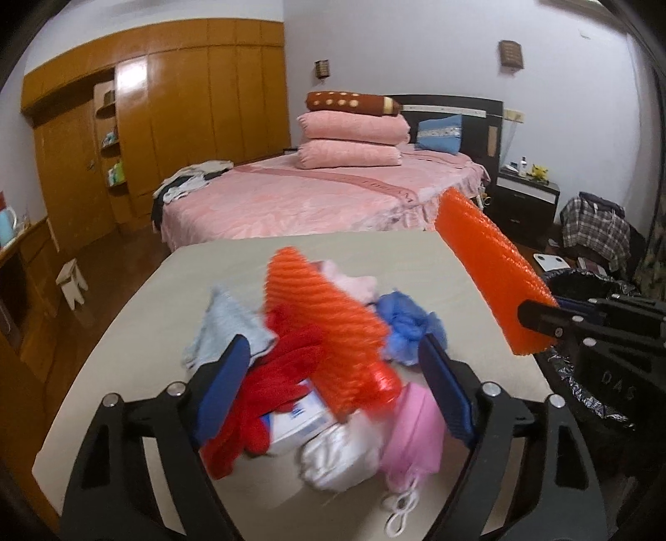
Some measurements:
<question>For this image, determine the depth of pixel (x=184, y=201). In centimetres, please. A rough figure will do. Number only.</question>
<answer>108</answer>
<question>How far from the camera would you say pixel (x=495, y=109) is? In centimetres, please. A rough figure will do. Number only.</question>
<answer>142</answer>
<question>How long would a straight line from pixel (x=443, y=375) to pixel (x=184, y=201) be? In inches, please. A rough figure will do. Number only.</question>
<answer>52</answer>
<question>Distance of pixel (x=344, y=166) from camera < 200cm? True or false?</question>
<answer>True.</answer>
